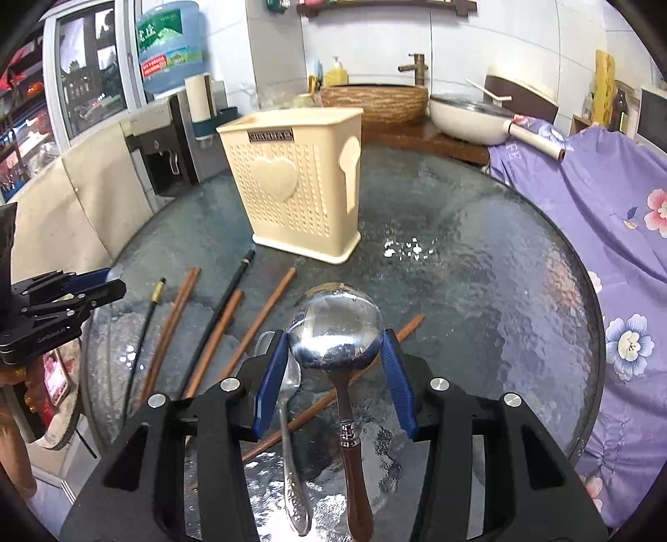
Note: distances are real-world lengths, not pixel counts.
dist the spot at pixel (358, 136) to the spot at pixel (174, 304)?
approximately 10.8 inches
dist the spot at pixel (447, 322) to the spot at pixel (403, 119)?
approximately 28.6 inches
dist the spot at pixel (137, 295) to the spot at pixel (255, 213)?
approximately 8.0 inches
what is distance of the spot at pixel (447, 322) to the camera
approximately 8.7 inches
Which of these is closer to the viewer: the spot at pixel (403, 119) or the spot at pixel (137, 295)?
the spot at pixel (137, 295)
what depth is the spot at pixel (255, 213) at
approximately 11.6 inches
How much distance separates the camera from the spot at pixel (354, 143)?
approximately 8.7 inches
Work out which of the spot at pixel (174, 304) and the spot at pixel (358, 136) is closer to the camera.
the spot at pixel (358, 136)
